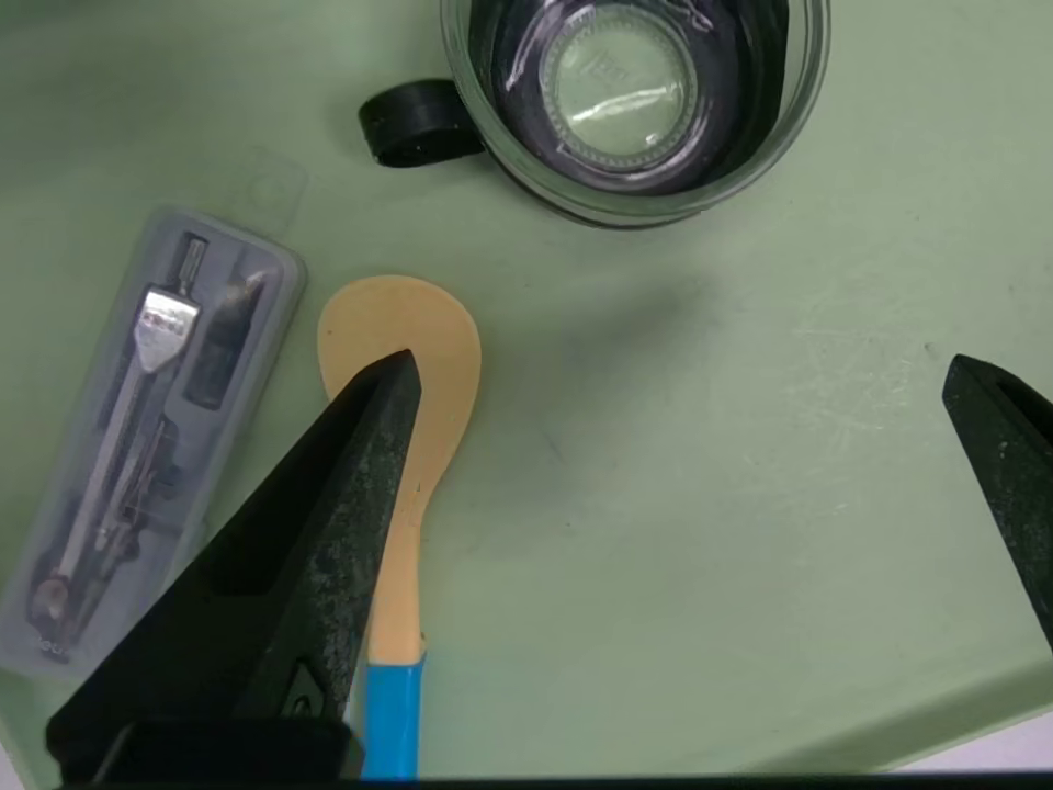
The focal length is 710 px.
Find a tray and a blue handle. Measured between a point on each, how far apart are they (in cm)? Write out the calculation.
Tray: pixel (725, 601), depth ≈ 20.8 cm
Blue handle: pixel (394, 681), depth ≈ 18.8 cm
Offset across the image ≈ 9.2 cm
Depth offset = 20.8 - 18.8 = 2.0 cm
Total distance = √(offset across the image² + depth offset²) = √(9.2² + 2.0²) = 9.4 cm
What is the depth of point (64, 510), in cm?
17.7
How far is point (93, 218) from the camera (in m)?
0.179
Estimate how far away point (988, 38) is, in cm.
19.5
